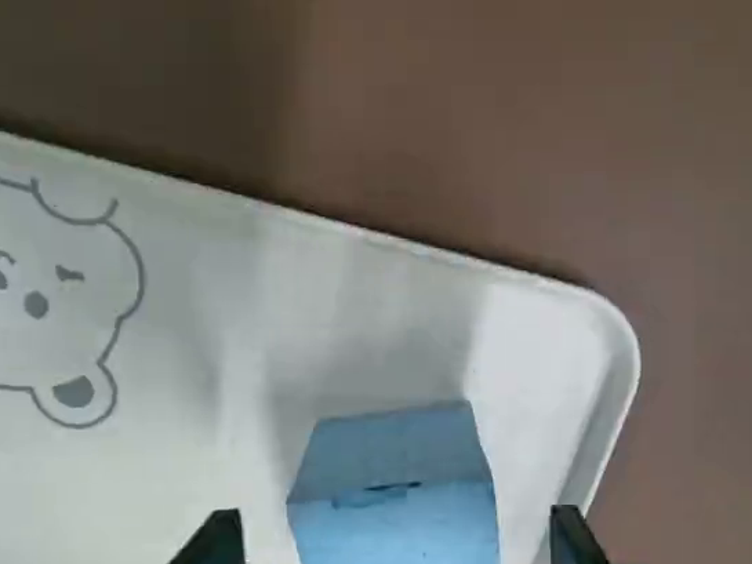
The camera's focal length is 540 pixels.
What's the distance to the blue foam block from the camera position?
15.4 cm
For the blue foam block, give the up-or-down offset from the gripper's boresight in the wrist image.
0.5 cm up
